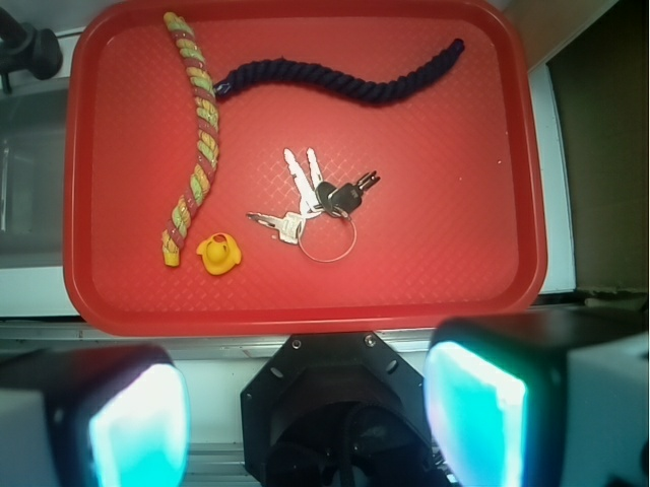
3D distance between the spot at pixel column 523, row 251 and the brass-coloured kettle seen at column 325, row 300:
Can't see any brass-coloured kettle.
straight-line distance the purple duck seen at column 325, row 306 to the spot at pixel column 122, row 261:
Purple duck not visible.
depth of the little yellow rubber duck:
28.1 cm.
